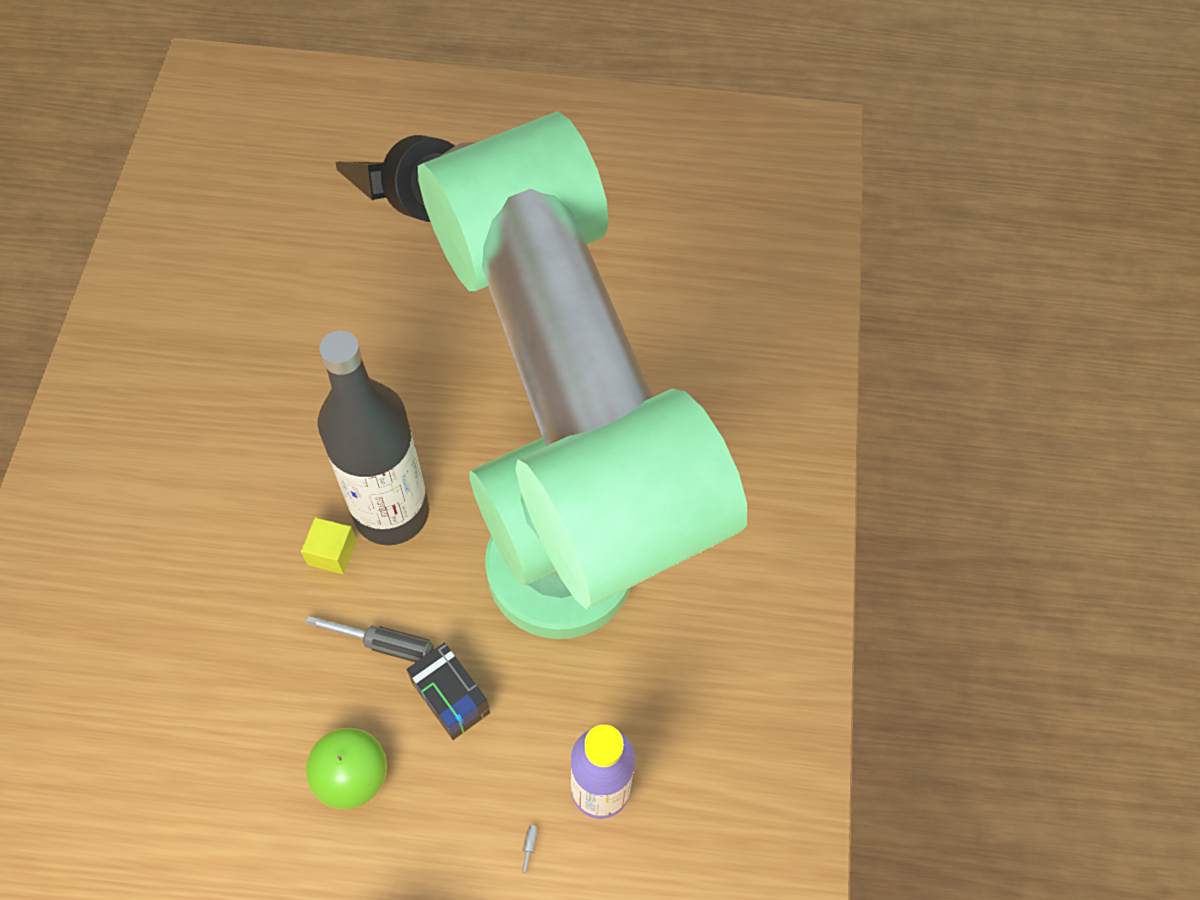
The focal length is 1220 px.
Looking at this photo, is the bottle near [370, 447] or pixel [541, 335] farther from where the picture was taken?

the bottle near [370, 447]

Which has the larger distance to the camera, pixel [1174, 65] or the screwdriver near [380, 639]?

pixel [1174, 65]

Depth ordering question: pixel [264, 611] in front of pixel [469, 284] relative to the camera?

no

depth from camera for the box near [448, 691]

108.3 centimetres

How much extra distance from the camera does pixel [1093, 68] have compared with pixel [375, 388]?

137.7 centimetres

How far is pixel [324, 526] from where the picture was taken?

116.5 centimetres

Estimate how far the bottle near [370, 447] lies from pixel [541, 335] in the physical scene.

24.4 centimetres

